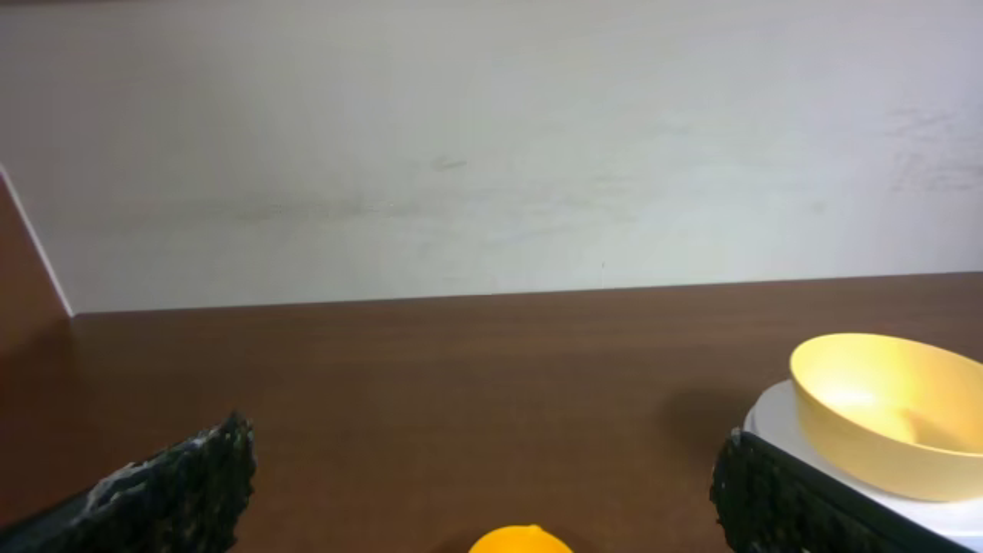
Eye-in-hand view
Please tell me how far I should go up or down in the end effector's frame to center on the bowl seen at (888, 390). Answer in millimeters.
150 mm down.
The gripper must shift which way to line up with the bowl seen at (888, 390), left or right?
Right.
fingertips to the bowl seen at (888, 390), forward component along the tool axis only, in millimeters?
~204 mm.
